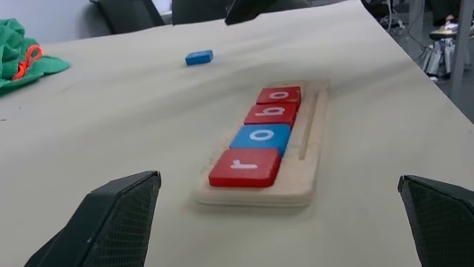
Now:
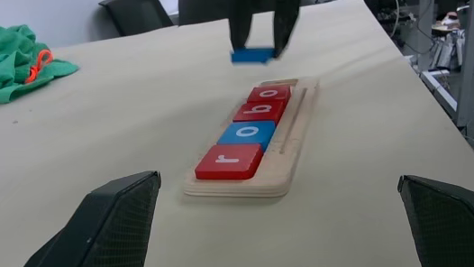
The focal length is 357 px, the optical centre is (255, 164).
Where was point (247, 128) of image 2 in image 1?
[261, 131]
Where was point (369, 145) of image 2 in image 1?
[392, 152]
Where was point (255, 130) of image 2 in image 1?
[270, 133]
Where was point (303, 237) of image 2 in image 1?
[335, 253]
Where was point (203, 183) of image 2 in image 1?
[218, 191]
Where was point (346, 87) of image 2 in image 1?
[358, 91]
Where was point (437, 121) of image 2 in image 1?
[460, 127]
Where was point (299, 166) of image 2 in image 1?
[320, 173]
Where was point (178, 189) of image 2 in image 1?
[190, 197]
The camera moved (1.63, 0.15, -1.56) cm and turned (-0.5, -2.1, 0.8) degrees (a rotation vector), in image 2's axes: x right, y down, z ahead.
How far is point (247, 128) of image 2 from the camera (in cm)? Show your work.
In image 1: (261, 131)
Lens distortion: small
Corrected for the turn = (261, 131) rotated by (0.5, 2.1, -0.8) degrees = (274, 128)
Parallax in x = 274 − 247 = 27 px
Pixels from centre = 274 − 255 = 19 px
Depth = (focal length × move right − pixels from centre × move ahead) ÷ parallax = (357 × 1.63 − 19 × (-1.56)) ÷ 27 = (581.91 − (-29.64)) ÷ 27 = 611.55 ÷ 27 = 22.6 cm
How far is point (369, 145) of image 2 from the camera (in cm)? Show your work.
In image 1: (392, 152)
Lens distortion: small
Corrected for the turn = (392, 152) rotated by (0.5, 2.1, -0.8) degrees = (407, 147)
Parallax in x = 407 − 369 = 38 px
Pixels from centre = 407 − 255 = 152 px
Depth = (focal length × move right − pixels from centre × move ahead) ÷ parallax = (357 × 1.63 − 152 × (-1.56)) ÷ 38 = (581.91 − (-237.12)) ÷ 38 = 819.03 ÷ 38 = 21.6 cm
